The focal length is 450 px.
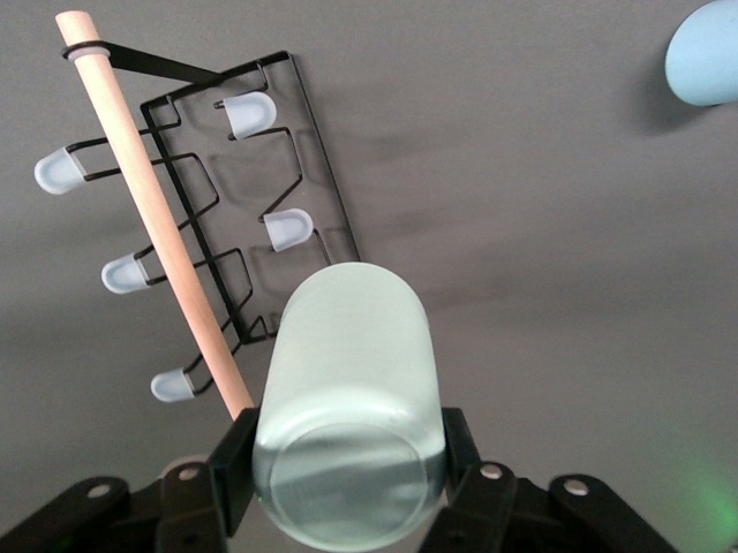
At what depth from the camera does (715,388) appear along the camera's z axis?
1.477ft

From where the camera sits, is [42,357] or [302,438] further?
[42,357]

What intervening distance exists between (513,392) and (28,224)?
483mm

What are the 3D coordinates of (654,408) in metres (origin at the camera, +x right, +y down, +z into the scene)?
(0.292, 0.135, 0.457)

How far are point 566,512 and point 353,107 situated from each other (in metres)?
0.334

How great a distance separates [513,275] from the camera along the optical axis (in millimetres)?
412

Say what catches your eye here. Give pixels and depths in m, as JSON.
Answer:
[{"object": "green cup", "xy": [347, 403], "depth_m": 0.118}]

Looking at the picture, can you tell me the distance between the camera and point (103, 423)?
462 mm

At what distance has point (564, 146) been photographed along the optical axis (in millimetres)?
376

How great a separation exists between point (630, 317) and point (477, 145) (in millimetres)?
223

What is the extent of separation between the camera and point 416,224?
0.396 metres

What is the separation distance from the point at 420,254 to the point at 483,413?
0.603ft

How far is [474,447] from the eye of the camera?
0.128m

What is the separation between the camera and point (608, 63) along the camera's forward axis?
0.355 m

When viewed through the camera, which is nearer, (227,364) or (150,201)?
(150,201)

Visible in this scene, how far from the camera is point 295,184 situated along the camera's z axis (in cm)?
37.9

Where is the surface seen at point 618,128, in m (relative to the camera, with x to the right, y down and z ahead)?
(0.207, -0.126, 0.371)

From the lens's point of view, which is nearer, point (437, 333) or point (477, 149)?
point (477, 149)
